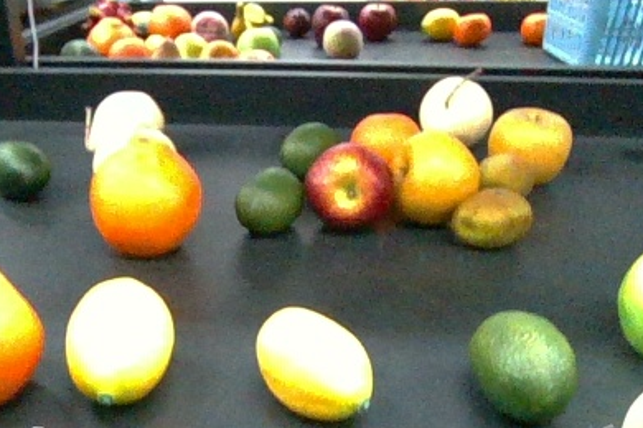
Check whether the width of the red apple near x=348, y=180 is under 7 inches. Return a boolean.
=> True
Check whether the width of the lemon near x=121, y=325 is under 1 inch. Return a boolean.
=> False
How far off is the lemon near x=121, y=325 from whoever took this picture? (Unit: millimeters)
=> 389 millimeters
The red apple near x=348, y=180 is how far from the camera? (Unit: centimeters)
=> 62.0 centimeters
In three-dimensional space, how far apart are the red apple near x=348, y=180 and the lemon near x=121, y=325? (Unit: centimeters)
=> 31.2 centimeters
